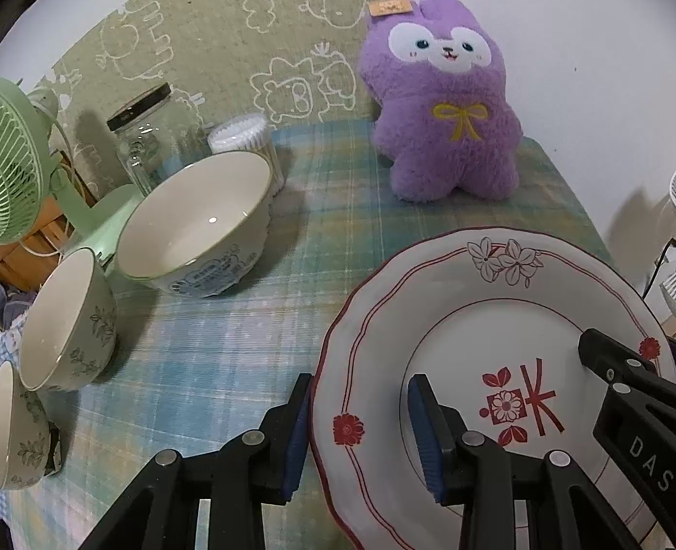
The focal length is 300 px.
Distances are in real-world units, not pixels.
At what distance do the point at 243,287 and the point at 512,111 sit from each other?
26.9 centimetres

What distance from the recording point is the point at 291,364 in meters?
0.172

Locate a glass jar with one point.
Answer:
[143, 144]

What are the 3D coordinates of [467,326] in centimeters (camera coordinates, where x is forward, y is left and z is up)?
(13.4, -6.3, -2.5)

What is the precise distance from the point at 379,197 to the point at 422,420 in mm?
199

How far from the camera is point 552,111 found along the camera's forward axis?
0.272m

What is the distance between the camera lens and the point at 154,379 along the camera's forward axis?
0.179 metres

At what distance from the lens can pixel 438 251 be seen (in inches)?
5.39

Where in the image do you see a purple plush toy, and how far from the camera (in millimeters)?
(450,105), 189 millimeters

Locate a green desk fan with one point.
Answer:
(4, 158)

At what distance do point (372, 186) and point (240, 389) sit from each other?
0.198 meters

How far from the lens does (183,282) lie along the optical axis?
15.3 centimetres

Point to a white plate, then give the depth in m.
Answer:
[498, 348], 0.126 m

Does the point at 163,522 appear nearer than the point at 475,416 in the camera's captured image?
Yes

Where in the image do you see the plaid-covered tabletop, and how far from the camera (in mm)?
(241, 353), 182 mm

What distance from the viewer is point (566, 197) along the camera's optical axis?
0.224m

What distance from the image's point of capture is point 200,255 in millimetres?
142

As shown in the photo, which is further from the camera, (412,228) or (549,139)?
(549,139)

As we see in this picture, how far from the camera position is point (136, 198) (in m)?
0.320

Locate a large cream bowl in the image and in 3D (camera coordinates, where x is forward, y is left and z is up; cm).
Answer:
[197,227], at (21.9, 11.3, 4.0)

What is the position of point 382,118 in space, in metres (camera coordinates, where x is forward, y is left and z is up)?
(0.225, -0.035, 0.132)

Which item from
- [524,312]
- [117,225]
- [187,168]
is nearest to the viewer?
[524,312]

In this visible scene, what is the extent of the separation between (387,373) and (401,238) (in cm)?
12.4
